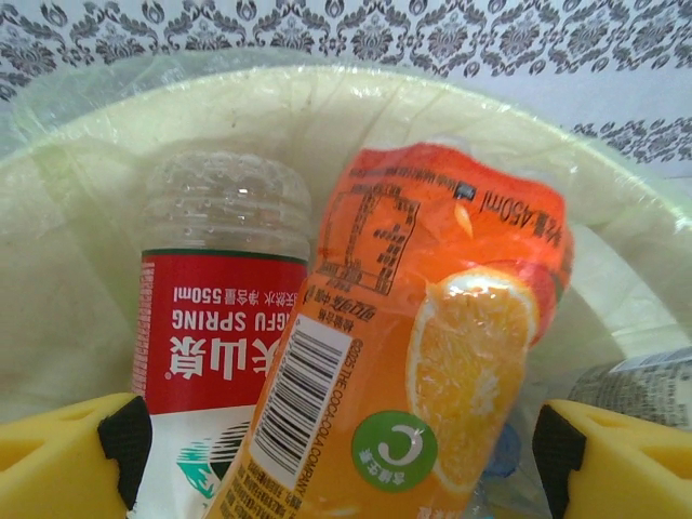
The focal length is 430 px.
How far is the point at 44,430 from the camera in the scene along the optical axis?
0.238 ft

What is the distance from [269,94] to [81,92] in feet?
0.214

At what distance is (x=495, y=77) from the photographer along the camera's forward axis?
365mm

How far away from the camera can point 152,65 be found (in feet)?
0.494

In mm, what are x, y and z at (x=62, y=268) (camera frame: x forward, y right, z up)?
(167, -110, -2)

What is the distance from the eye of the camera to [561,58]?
0.358m

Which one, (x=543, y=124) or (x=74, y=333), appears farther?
(x=74, y=333)

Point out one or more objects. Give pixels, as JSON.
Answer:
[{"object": "clear water bottle", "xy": [215, 313]}, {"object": "grey-labelled bottle", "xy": [638, 389]}, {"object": "orange-drink bottle", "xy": [411, 345]}]

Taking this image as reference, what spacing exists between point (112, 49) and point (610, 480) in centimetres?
35.0

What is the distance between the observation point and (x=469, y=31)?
32.2cm

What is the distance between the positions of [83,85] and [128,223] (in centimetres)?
5.8

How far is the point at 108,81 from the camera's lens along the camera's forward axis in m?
0.146

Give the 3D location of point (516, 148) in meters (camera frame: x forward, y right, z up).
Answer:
(0.161, 0.067, 0.043)

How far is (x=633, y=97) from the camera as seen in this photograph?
0.410 metres

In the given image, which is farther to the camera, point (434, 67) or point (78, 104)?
point (434, 67)

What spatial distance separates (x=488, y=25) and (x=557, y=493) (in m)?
0.334

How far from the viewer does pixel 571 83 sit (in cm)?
38.3

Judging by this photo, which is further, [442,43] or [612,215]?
[442,43]
